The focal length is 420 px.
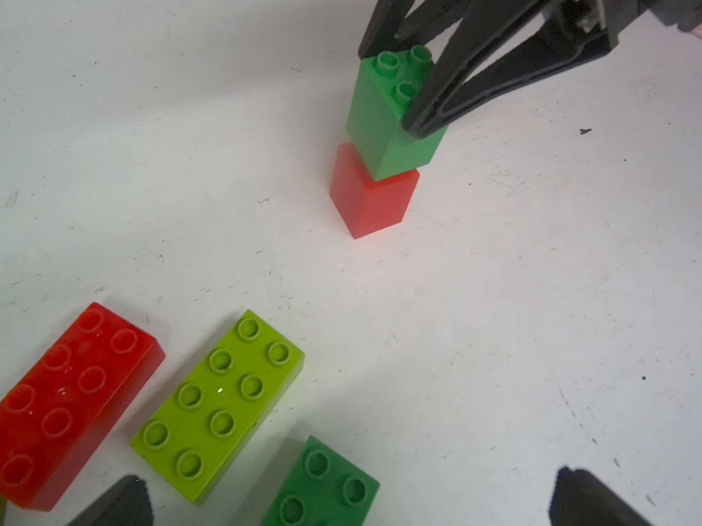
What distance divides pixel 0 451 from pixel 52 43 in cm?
24.0

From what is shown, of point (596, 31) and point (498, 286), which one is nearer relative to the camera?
point (596, 31)

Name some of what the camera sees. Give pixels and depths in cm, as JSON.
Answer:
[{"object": "red square brick", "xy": [372, 195], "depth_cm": 20.4}, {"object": "red oblong brick", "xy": [60, 408], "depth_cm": 15.0}, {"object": "lime oblong brick", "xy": [220, 402], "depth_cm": 16.3}]

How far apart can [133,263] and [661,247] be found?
31.3 cm

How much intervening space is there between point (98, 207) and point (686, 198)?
0.379 metres

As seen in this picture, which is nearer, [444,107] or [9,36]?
[444,107]

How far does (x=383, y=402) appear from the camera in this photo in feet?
0.630

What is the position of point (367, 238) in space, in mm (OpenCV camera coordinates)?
(10, -13, 235)

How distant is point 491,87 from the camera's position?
0.155m

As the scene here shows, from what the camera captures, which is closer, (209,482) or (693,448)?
(209,482)

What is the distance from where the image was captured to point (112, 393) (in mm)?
159

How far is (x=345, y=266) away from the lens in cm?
22.4

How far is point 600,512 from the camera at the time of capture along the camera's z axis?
80 mm

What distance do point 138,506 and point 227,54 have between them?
10.79 inches

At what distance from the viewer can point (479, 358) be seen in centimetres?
20.9

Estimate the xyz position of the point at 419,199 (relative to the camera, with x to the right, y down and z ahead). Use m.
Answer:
(0.042, -0.037, 0.254)

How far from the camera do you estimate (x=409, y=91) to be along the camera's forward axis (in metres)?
0.164

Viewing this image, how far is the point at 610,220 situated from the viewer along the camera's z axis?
272 millimetres
